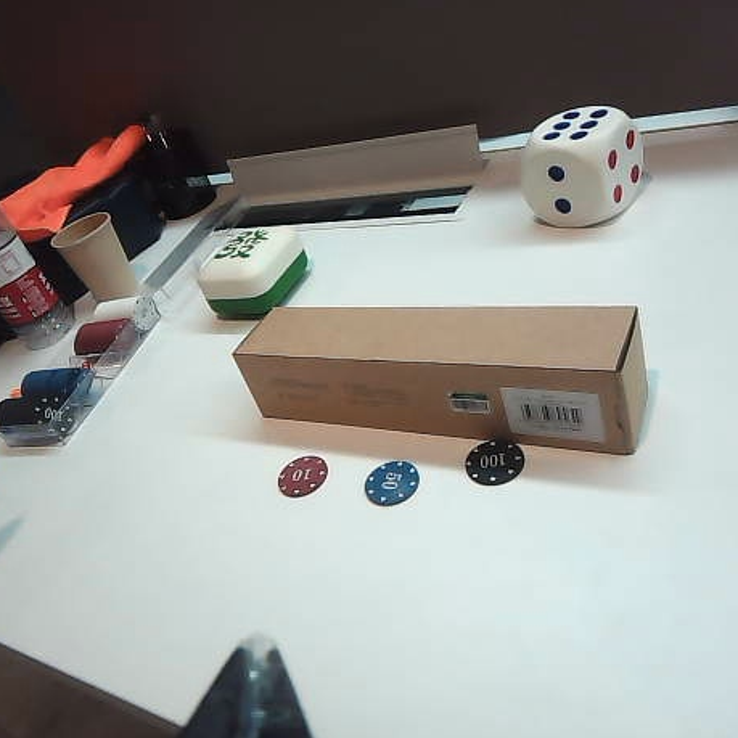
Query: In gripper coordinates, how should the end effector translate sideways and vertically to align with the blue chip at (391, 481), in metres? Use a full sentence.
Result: The alignment correction needed for the blue chip at (391, 481) in the gripper's own frame is 0.048 metres right and 0.248 metres down.
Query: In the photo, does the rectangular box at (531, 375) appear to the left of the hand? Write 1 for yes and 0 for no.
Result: 0
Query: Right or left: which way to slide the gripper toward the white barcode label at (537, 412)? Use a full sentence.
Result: In this image, the white barcode label at (537, 412) sits on the gripper's right.
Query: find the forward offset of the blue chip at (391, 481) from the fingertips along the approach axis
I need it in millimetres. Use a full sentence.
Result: The axial distance from the jaws to the blue chip at (391, 481) is 324 millimetres.
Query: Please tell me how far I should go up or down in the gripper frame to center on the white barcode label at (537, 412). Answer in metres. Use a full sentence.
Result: For the arm to point straight at the white barcode label at (537, 412), its up/down shift in the gripper's frame is 0.185 metres down.
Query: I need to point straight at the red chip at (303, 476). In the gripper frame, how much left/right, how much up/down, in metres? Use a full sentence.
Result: The in-plane displacement from the gripper axis to the red chip at (303, 476) amounts to 0.014 metres left and 0.269 metres down.
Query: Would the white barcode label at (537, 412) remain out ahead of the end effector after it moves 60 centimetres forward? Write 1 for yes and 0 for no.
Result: 0
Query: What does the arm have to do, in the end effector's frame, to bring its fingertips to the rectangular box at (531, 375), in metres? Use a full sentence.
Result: In the end effector's own frame, reaching the rectangular box at (531, 375) takes a move of 0.128 metres right, 0.156 metres down and 0.318 metres forward.
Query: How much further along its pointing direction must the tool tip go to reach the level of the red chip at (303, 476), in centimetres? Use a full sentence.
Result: The fingertips would come level with the red chip at (303, 476) after a forward move of 35.3 centimetres.
